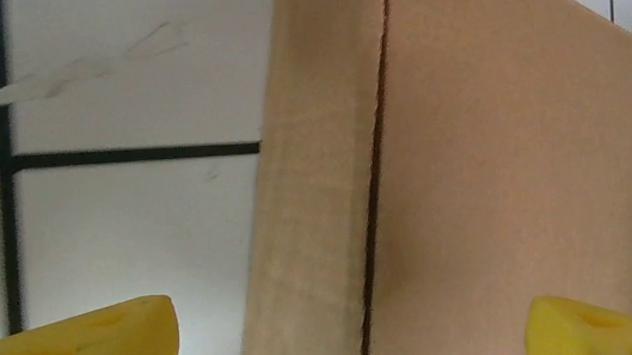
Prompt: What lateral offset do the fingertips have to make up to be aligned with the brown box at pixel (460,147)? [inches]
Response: right 1.1

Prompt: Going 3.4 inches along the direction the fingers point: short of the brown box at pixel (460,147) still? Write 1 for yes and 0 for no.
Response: 0

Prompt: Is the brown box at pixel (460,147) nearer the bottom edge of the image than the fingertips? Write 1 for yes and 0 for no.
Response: 0

